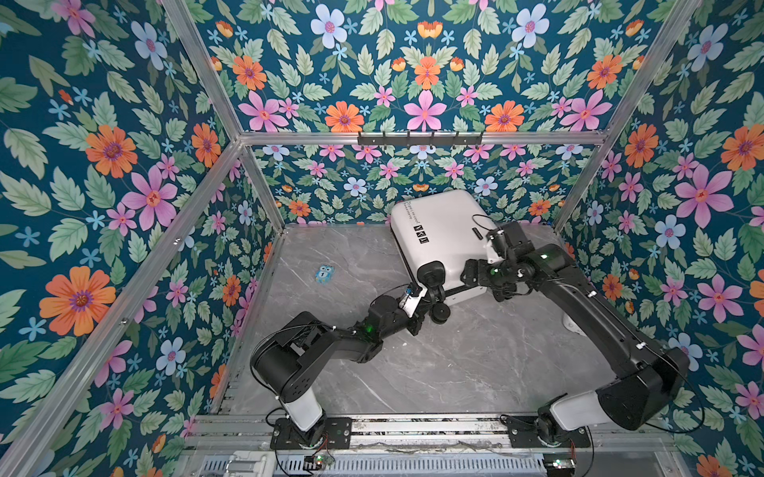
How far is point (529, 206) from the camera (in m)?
1.19
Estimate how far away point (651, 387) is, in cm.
39.1
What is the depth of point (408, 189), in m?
1.13
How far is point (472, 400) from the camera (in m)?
0.80
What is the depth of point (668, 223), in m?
0.75
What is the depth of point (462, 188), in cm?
112.0
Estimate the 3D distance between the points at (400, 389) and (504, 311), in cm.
42.4
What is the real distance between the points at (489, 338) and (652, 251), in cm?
51.3
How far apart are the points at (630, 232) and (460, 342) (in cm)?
61.2
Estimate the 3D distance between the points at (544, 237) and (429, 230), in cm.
56.0
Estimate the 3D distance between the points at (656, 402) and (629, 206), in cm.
67.5
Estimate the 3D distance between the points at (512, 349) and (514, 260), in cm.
44.5
